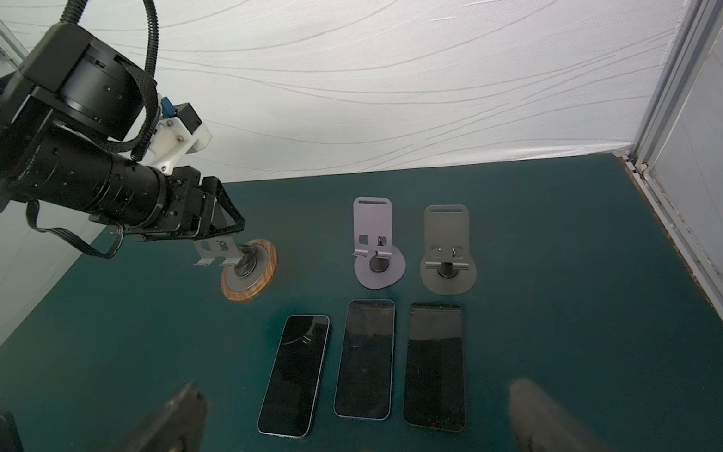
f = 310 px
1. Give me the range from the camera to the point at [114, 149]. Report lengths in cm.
Roughly 26.5cm.
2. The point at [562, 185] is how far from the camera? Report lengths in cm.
Roughly 54.8cm.
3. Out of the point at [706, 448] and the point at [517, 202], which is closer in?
The point at [706, 448].
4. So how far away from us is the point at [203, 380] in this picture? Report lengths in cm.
Roughly 44.7cm.
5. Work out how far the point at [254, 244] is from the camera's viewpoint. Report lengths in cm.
Roughly 47.9cm.
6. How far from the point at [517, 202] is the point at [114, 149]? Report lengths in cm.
Roughly 55.7cm.
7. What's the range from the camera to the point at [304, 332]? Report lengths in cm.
Roughly 45.9cm.
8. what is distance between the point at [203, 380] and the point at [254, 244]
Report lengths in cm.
Roughly 19.4cm.
